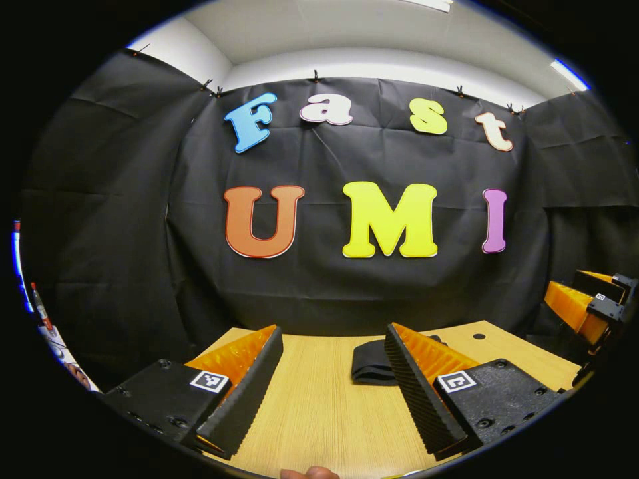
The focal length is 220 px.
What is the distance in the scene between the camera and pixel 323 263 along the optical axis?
72.4cm

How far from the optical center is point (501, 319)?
64.0cm

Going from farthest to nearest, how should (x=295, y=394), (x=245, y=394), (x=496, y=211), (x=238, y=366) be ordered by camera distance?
(x=496, y=211) → (x=295, y=394) → (x=238, y=366) → (x=245, y=394)

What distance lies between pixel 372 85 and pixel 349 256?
0.871m

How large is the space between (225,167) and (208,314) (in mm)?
701

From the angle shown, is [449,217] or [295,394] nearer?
[295,394]

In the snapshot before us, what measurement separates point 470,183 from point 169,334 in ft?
4.515

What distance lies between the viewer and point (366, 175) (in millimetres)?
704

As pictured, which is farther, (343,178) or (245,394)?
(343,178)

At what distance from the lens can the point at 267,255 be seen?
0.751m

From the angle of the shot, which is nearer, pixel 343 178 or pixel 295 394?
pixel 295 394

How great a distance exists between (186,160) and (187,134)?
0.197 meters

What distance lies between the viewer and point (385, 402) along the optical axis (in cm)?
32.9

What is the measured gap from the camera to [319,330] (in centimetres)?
73.7

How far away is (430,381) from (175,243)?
0.955 metres

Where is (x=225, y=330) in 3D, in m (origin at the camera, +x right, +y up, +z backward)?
(-0.410, -0.437, -0.772)

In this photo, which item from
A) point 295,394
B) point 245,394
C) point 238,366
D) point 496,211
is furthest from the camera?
point 496,211

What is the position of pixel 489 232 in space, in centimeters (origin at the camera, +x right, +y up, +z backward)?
(65.4, 3.5, -63.2)

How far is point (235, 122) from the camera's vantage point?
785 mm

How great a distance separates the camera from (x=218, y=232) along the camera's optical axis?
0.775 meters

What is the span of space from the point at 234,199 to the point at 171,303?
55.2cm

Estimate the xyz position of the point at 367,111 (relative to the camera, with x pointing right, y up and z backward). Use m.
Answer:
(0.178, 0.594, -0.705)

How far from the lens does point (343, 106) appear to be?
71.9cm
